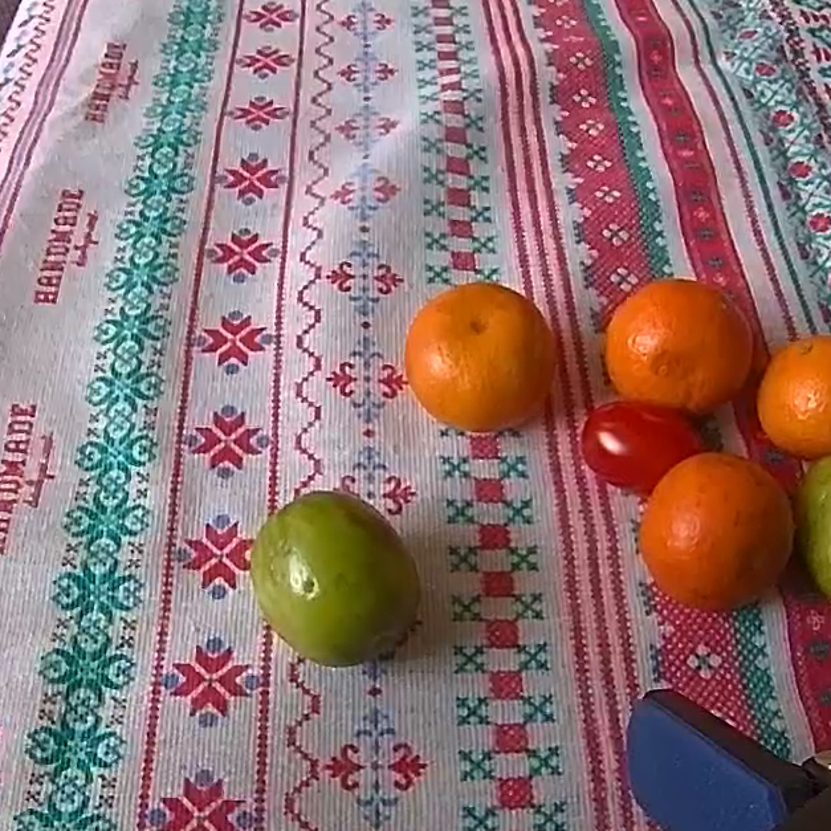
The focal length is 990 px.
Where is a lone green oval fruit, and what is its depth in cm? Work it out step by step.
Position in the image: (334, 578)
Opposite edges: (292, 501), (377, 661)
Size in the image = sqrt((377 - 292)^2 + (661 - 501)^2) = 181 px
True size: about 3.4 cm
Distance from the camera = focal length * true size / size in the image = 990 * 3.4 / 181 = 18.6 cm
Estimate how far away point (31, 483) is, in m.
0.219
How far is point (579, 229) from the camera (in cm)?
25.2
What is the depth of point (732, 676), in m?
0.187
